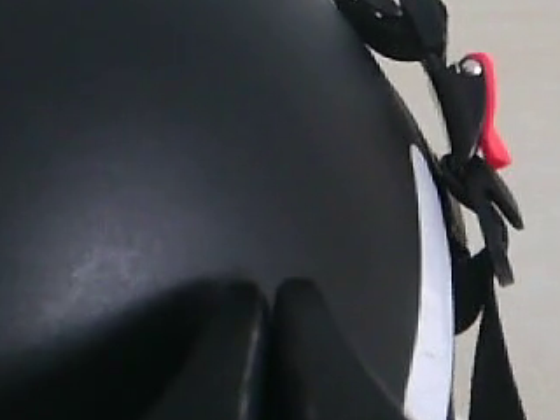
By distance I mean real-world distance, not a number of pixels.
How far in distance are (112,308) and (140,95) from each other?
29 millimetres

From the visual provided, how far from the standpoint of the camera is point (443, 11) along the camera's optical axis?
0.206 meters

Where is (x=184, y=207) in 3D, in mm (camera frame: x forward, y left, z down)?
(115, 13, 0)

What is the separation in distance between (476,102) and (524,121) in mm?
367

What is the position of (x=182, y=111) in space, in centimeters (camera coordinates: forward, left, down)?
(11.9, 1.4, -1.4)

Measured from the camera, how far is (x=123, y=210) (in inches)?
4.36

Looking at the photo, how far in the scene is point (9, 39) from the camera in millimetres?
114

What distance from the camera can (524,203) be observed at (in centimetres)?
51.3

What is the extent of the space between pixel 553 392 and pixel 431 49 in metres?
0.300

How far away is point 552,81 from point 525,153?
0.056m

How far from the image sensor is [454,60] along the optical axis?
599 millimetres

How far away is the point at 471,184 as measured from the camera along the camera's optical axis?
0.197 meters

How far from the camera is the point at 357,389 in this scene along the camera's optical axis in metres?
0.090

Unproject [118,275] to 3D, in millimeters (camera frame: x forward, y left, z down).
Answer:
(109, 20, 8)

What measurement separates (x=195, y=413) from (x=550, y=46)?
532mm

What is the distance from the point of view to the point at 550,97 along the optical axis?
545 mm

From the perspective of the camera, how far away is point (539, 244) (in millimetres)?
495

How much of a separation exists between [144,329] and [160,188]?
0.71 inches
